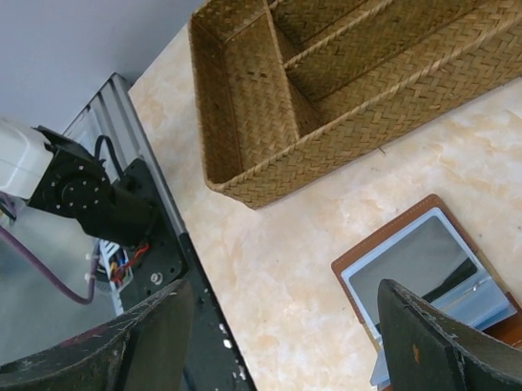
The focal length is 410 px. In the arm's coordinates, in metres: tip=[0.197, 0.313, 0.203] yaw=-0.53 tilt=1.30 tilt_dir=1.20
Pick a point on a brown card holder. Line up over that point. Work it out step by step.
Brown card holder: at (513, 331)
Going straight down, the gripper lands at: (422, 344)
Gap right in the picture ≈ 0.062 m
Gap up in the picture ≈ 0.003 m
Picture right, in the arm's axes = (cos(yaw), sin(yaw)) = (cos(-0.53), sin(-0.53)) = (0.863, -0.506)
Picture up, in the arm's axes = (-sin(yaw), cos(yaw)) = (0.506, 0.863)
Move = gap right · picture right + gap up · picture up = 0.062 · (0.863, -0.506) + 0.003 · (0.506, 0.863) = (0.055, -0.029) m
Goal = tip + move = (0.197, 0.313) + (0.055, -0.029) = (0.252, 0.284) m
Length of the move = √(0.055² + (-0.029)²) = 0.062 m
Lined up to begin with (within 0.02 m)? 0.062 ≥ 0.02, so no
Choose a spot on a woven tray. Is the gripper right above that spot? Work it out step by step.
Woven tray: at (327, 73)
Going straight down, the gripper lands at: (422, 344)
Gap right in the picture ≈ -0.048 m
Gap up in the picture ≈ 0.243 m
Picture right, in the arm's axes = (cos(yaw), sin(yaw)) = (cos(-0.53), sin(-0.53)) = (0.863, -0.506)
Picture up, in the arm's axes = (-sin(yaw), cos(yaw)) = (0.506, 0.863)
Move = gap right · picture right + gap up · picture up = -0.048 · (0.863, -0.506) + 0.243 · (0.506, 0.863) = (0.082, 0.234) m
Goal = tip + move = (0.197, 0.313) + (0.082, 0.234) = (0.279, 0.547) m
Length of the move = √(0.082² + 0.234²) = 0.248 m
Lined up (within 0.02 m)? 0.248 ≥ 0.02, so no
